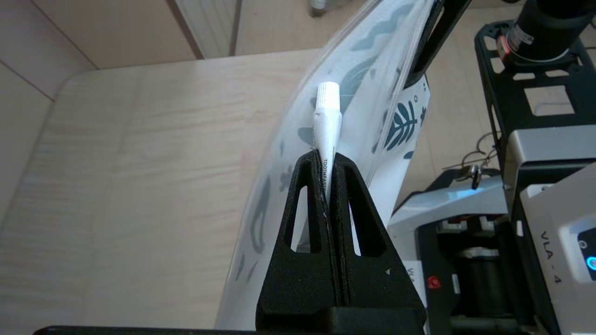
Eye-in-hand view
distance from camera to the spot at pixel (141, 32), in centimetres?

31.6cm

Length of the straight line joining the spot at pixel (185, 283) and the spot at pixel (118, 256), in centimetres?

6.8cm

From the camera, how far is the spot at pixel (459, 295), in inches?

27.3in

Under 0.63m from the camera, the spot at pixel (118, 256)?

yes

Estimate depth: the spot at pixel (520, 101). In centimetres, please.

46.1cm

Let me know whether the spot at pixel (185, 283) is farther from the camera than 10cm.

yes

